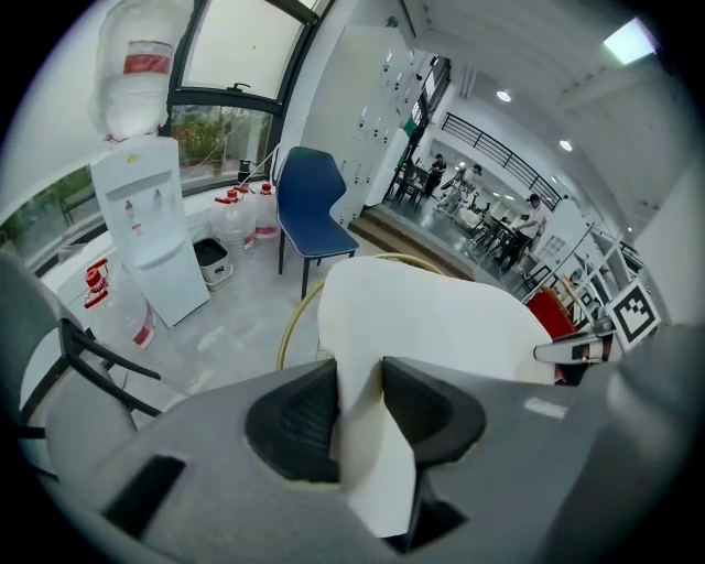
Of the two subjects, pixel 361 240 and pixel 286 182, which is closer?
pixel 286 182

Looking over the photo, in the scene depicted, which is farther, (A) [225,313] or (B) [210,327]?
(A) [225,313]

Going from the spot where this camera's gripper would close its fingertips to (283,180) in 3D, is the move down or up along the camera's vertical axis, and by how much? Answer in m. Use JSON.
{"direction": "up", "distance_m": 0.562}

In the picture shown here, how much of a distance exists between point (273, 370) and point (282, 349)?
22.70 inches

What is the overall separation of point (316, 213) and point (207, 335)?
94.0cm

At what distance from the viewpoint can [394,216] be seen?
227.5cm

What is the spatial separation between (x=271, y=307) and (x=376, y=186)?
175.5 cm

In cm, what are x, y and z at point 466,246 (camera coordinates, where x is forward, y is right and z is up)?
(261.0, 194.0, 61.3)

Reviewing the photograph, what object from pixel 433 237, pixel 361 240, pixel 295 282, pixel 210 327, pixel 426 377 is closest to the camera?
pixel 426 377

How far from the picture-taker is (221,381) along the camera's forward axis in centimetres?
55.9

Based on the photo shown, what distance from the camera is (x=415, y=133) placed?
1.98 meters

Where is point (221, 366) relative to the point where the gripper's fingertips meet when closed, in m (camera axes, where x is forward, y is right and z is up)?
(0.493, -0.636, -0.347)

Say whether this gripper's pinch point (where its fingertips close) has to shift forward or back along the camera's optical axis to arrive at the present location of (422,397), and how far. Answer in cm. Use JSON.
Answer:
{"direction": "back", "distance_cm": 4.5}

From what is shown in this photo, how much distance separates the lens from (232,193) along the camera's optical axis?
741 millimetres

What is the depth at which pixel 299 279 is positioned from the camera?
3.790ft

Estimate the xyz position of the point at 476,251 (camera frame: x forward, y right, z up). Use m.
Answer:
(2.665, 2.203, 0.537)

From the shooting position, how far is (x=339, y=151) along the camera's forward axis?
99.9 cm

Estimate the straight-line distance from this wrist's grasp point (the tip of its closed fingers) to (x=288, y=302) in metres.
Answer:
0.99

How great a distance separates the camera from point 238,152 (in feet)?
3.15

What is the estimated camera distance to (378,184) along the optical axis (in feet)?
6.04

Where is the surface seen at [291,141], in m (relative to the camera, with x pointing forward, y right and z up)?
(1.070, -0.529, 1.133)

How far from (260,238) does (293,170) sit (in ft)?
1.82

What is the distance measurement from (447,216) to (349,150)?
366.0 centimetres

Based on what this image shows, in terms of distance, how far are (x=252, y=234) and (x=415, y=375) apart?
3.889 feet

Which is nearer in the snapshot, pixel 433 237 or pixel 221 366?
pixel 221 366

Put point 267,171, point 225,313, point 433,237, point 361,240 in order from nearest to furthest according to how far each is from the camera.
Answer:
1. point 225,313
2. point 267,171
3. point 361,240
4. point 433,237

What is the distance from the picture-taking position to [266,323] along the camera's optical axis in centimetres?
84.5
